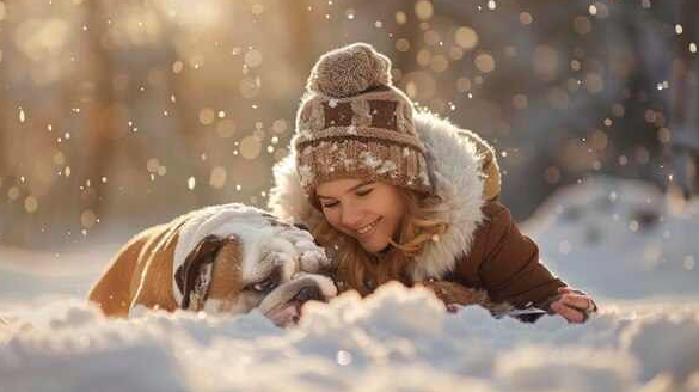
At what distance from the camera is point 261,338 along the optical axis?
73.1 inches

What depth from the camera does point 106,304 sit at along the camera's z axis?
11.9ft

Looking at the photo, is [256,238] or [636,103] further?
[636,103]

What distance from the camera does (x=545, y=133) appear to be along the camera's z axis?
10.6 meters

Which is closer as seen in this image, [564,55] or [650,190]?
[650,190]

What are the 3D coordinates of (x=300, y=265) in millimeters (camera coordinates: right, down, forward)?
(-184, 263, 3055)

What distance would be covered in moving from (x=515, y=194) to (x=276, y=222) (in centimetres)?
754

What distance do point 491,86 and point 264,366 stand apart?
9856 mm

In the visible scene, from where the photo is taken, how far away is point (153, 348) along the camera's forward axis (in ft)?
4.79

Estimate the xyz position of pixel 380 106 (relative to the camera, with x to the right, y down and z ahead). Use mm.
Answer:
(130, -372, 3400)

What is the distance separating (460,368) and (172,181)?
33.0ft

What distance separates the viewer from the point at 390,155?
3345 mm

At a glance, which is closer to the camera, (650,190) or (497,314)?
(497,314)

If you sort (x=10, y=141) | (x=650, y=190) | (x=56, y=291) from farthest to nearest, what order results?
(x=10, y=141)
(x=650, y=190)
(x=56, y=291)

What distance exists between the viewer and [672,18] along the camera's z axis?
9443 millimetres

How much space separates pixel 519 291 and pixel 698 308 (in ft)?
3.67

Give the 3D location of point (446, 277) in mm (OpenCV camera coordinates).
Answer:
(413, 350, 3474)

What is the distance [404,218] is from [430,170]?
0.24 m

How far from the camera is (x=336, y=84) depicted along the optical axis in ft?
11.2

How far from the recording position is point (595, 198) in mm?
7928

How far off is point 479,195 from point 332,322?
1.88 metres

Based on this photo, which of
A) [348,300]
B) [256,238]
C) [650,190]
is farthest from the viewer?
[650,190]

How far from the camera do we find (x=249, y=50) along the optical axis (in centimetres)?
1048
